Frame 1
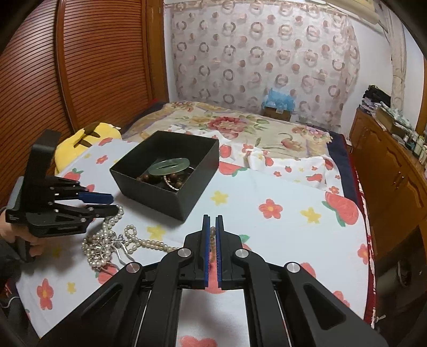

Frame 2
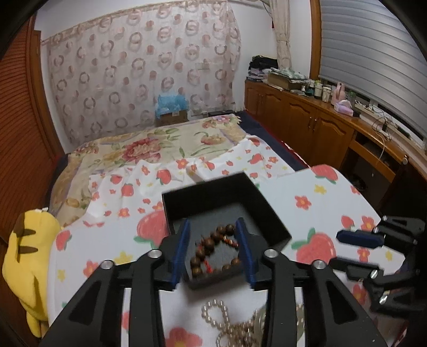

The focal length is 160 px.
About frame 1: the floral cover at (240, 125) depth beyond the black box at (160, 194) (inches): 35.1
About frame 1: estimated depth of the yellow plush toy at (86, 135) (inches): 22.5
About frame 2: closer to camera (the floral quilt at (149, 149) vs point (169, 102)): floral quilt at (149, 149)
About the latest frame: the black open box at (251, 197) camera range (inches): 9.5
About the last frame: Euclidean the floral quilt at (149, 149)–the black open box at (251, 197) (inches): 34.6
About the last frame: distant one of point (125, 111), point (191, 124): point (125, 111)
